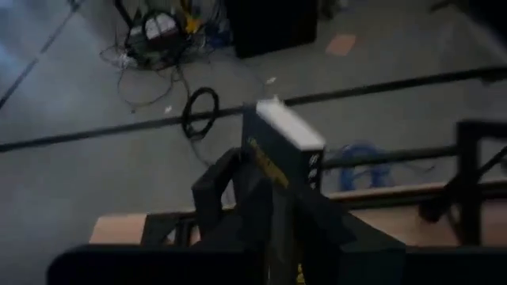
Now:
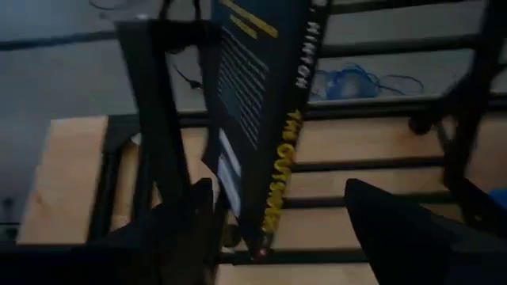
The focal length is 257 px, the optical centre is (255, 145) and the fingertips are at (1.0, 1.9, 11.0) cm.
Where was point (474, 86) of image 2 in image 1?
[466, 180]
